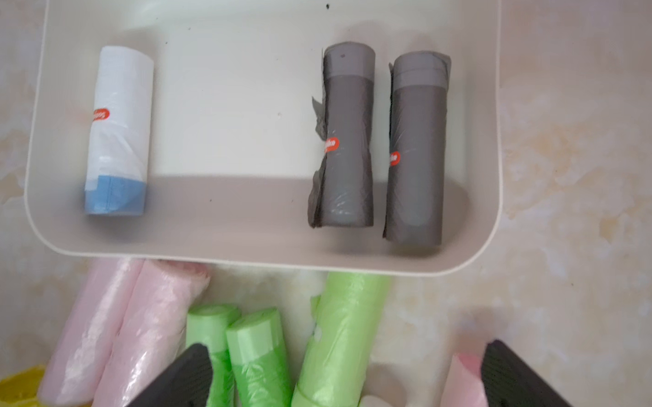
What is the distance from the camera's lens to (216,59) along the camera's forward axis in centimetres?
31.6

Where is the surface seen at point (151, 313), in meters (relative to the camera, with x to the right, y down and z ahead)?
(-0.145, 0.085, 0.271)

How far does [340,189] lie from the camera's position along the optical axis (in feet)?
0.812

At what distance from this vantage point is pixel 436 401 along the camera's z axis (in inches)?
10.81

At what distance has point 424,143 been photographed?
24.0 cm

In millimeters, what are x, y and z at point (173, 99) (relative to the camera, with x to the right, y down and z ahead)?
(-156, -100, 321)

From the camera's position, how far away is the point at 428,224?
23.6 cm

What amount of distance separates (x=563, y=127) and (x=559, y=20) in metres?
0.095

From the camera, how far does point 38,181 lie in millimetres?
262

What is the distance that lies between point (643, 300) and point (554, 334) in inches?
3.03

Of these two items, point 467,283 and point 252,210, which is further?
point 252,210

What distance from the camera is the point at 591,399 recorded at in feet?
0.838

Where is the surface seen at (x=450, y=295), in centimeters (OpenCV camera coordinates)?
(11.2, 7.6, 27.6)

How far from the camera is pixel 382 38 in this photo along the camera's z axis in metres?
0.291

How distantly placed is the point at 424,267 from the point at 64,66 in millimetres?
337

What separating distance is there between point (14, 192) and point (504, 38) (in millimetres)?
532

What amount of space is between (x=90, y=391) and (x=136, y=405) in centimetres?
28.2

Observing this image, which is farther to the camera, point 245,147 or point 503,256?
point 245,147

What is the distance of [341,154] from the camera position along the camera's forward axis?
0.815 ft

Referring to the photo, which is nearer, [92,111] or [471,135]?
[471,135]

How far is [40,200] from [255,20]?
0.241m
